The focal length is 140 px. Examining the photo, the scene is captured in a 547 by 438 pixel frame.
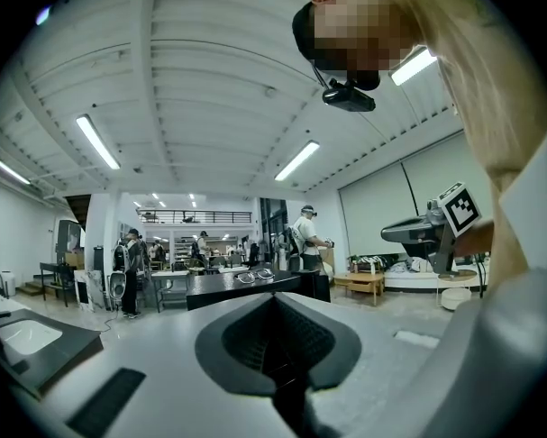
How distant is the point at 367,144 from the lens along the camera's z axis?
99.88 inches

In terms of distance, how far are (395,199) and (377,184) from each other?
0.606m

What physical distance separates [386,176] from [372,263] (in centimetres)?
212.2

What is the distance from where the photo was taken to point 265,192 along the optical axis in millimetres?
4376

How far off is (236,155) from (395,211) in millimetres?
3842

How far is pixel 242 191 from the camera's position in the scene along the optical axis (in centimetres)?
407.6

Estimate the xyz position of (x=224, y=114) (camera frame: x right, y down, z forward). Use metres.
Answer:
(-0.754, -1.628, 1.786)

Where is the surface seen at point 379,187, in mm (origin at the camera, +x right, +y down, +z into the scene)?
(2657, -802, 2891)

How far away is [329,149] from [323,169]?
89.5cm

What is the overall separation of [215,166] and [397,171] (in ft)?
14.123

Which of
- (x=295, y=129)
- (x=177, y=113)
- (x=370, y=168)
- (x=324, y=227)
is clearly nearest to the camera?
(x=177, y=113)

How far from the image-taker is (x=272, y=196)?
448.3 cm

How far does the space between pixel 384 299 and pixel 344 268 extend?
154.7 centimetres

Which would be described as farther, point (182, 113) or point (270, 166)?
point (270, 166)

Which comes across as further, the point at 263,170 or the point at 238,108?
the point at 263,170

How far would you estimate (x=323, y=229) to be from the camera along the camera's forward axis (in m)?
4.301

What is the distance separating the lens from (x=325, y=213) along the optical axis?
424.6 cm

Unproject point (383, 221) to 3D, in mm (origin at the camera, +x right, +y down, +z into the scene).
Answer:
(2702, 35, 2835)

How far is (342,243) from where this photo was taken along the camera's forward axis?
3683 mm

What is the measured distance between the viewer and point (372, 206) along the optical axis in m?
3.085

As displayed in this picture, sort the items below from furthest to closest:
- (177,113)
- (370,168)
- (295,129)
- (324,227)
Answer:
(324,227) → (370,168) → (295,129) → (177,113)

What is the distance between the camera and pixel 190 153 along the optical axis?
247.8cm

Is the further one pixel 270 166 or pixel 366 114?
pixel 270 166
